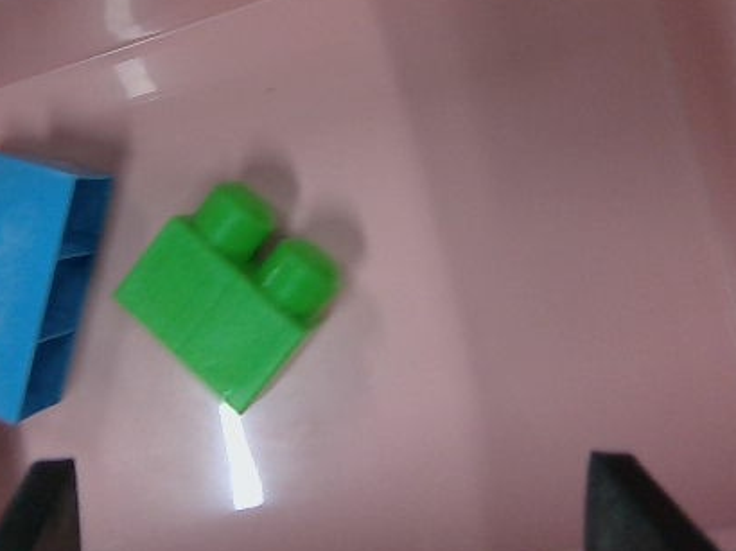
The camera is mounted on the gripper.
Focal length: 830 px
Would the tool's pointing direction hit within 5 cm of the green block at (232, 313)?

yes

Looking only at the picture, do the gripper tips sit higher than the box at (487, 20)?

No.

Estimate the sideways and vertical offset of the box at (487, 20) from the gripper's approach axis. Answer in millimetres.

It's 67 mm right and 97 mm up.

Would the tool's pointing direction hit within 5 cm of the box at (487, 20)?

no

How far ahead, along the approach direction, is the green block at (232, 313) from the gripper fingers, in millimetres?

I'd say 128 mm.

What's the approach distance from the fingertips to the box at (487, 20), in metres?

About 0.151 m, forward only.

